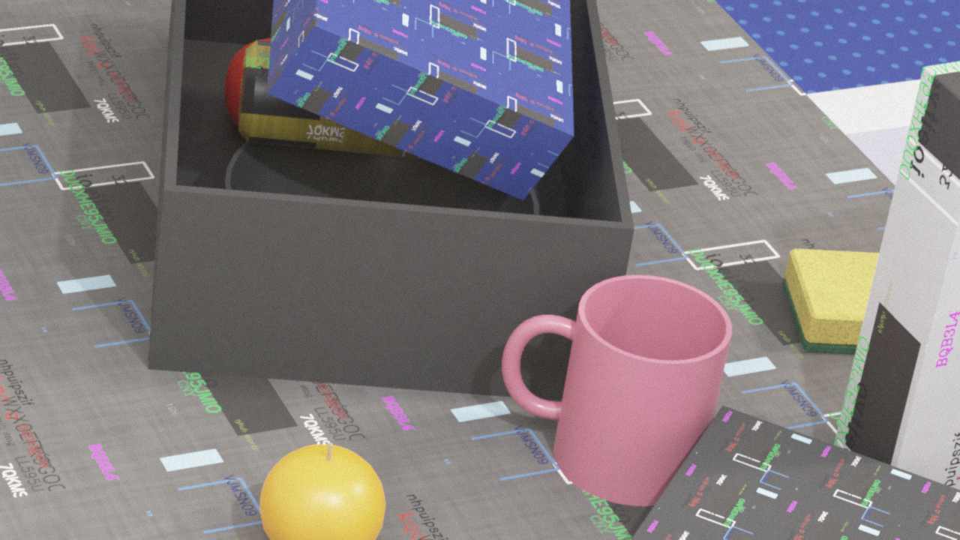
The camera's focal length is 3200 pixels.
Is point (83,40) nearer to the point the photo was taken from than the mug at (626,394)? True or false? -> false
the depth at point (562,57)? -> around 1.87 m
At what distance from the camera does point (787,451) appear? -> around 1.72 m
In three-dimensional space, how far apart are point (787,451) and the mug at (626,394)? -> around 0.09 m
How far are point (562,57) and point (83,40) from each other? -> around 0.39 m
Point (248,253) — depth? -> around 1.77 m
